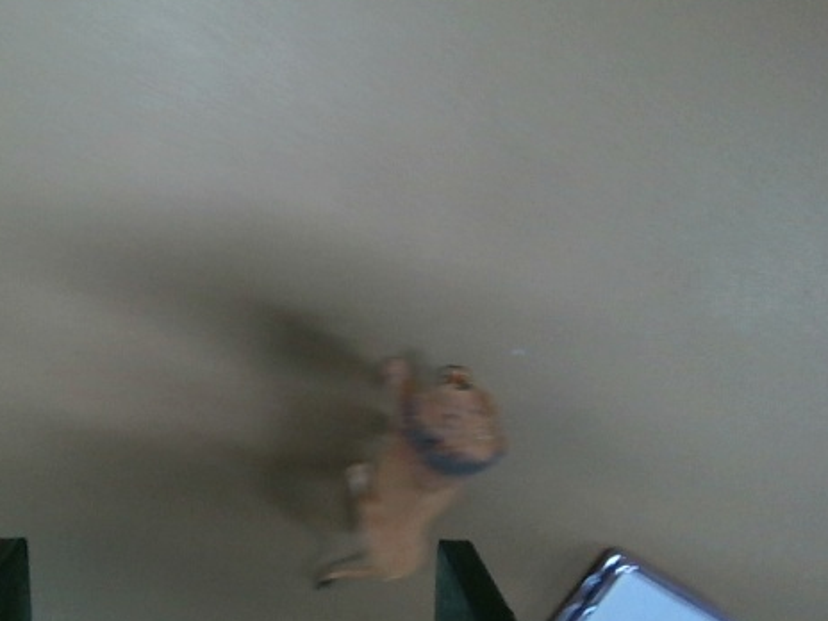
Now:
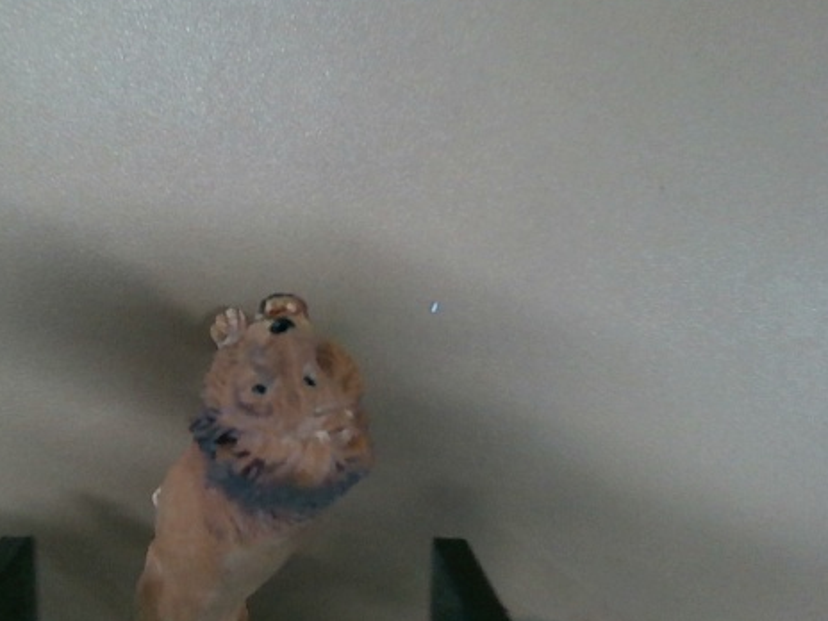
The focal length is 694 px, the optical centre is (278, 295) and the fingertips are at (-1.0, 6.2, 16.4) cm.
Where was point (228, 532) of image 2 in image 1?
[429, 486]
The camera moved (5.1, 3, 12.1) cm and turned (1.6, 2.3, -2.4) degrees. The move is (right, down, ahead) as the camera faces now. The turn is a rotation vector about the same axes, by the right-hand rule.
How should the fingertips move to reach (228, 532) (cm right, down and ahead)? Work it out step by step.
Match in image 1: (429, 486)
Lens distortion: small
Without the rotation = (429, 486) rotated by (-1.6, -2.3, 2.4) degrees = (393, 511)
Parallax in x = 393 - 228 = 165 px
Pixels from centre = 393 - 278 = 115 px
Depth = (focal length × move right - pixels from centre × move ahead) / parallax = (694 × 5.1 - 115 × 12.1) / 165 = (3539.4 - 1391.5) / 165 = 2147.9 / 165 = 13.0 cm
Right of the camera = (x - centre x) × depth / focal length = (228 - 278) × 13.0 / 694 = -0.9 cm
Down from the camera = (y - centre y) × depth / focal length = (532 - 295) × 13.0 / 694 = 4.4 cm
Offset = (right, down, depth) - fingertips = (-0.9, 4.4, 13.0) - (-1.0, 6.2, 16.4) = (0.1, -1.8, -3.4) cm
Between the fingers? no
